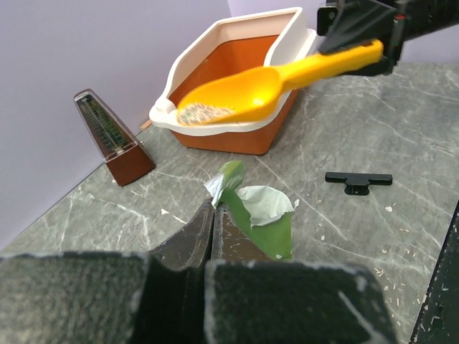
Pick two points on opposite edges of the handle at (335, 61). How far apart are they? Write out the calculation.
Actual size: about 11.2 cm
Edges: (282, 79), (383, 46)
Apparent size = sqrt((383 - 282)^2 + (79 - 46)^2) = 106 px
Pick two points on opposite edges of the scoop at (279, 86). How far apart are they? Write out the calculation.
Actual size: about 23.0 cm
Edges: (177, 119), (381, 55)
Apparent size = sqrt((381 - 177)^2 + (119 - 55)^2) = 214 px
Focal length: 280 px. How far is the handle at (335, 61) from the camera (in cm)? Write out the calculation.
Depth = focal length * actual size / apparent size = 280 * 11.2 / 106 = 29.6 cm
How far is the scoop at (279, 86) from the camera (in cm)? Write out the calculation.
Depth = focal length * actual size / apparent size = 280 * 23.0 / 214 = 30.1 cm
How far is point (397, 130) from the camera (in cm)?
51.1
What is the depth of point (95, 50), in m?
0.658
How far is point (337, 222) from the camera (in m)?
0.419
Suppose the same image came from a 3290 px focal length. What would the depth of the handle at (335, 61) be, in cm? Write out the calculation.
Depth = focal length * actual size / apparent size = 3290 * 11.2 / 106 = 347.6 cm
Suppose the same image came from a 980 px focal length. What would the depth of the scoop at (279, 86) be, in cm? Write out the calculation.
Depth = focal length * actual size / apparent size = 980 * 23.0 / 214 = 105.3 cm
